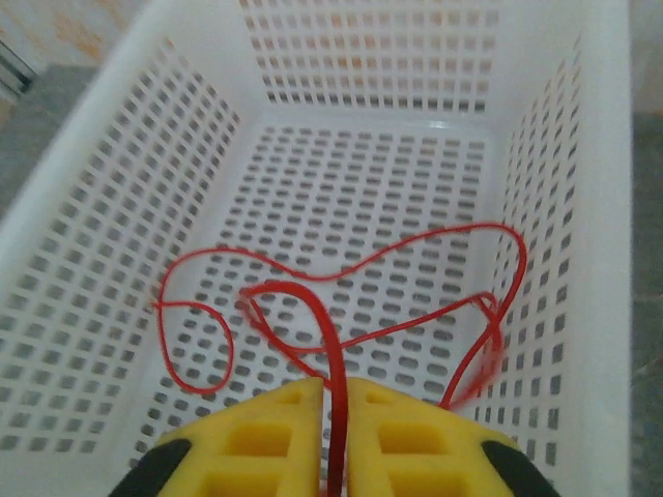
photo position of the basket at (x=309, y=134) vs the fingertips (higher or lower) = higher
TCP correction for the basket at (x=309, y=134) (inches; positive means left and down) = (0.8, -0.5)
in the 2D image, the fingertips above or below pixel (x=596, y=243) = below
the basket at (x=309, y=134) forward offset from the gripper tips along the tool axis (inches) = 9.8
